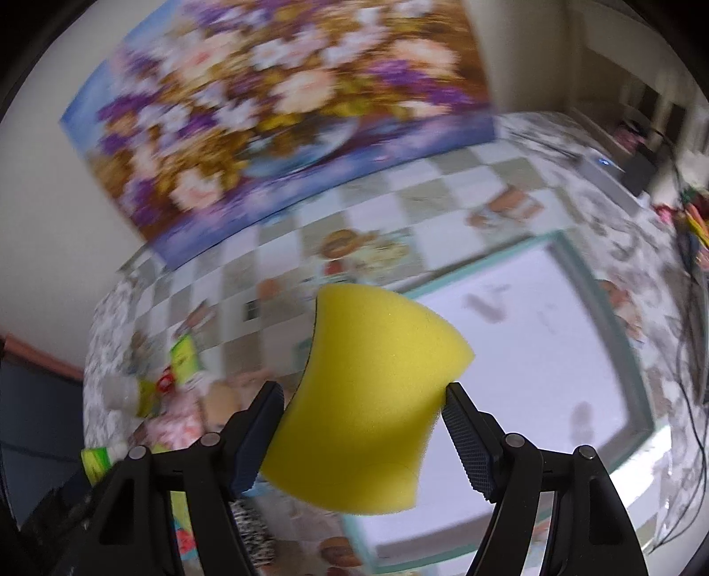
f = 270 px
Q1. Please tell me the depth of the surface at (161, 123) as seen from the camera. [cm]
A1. Maybe 22.5 centimetres.

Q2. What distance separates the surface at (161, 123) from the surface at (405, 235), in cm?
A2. Best guess: 36.6 centimetres.

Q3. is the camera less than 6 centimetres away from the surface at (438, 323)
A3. no

